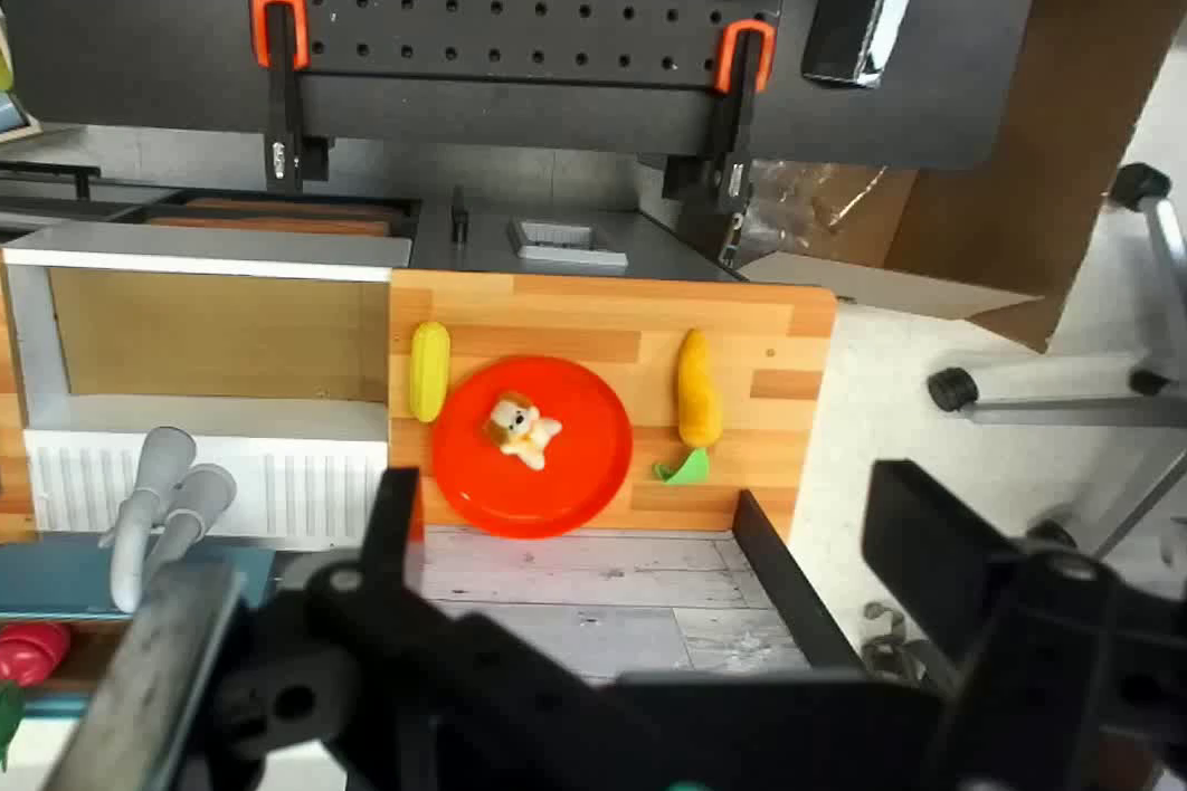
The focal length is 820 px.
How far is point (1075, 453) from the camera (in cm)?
137.3
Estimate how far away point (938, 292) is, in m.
0.971
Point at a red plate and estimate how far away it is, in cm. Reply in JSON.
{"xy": [576, 486], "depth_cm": 73.5}
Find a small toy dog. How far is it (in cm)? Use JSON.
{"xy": [522, 429], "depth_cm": 68.7}
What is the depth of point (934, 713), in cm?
9.2
